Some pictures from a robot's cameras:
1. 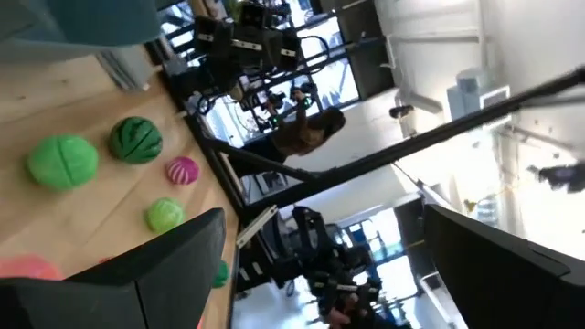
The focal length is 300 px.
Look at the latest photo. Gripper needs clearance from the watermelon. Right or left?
Right.

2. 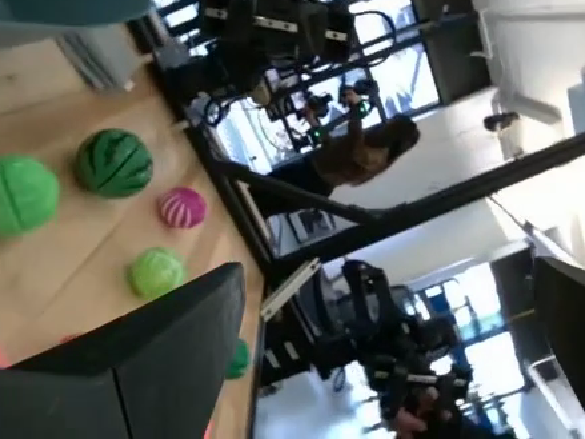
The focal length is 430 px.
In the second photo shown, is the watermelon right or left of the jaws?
Left.

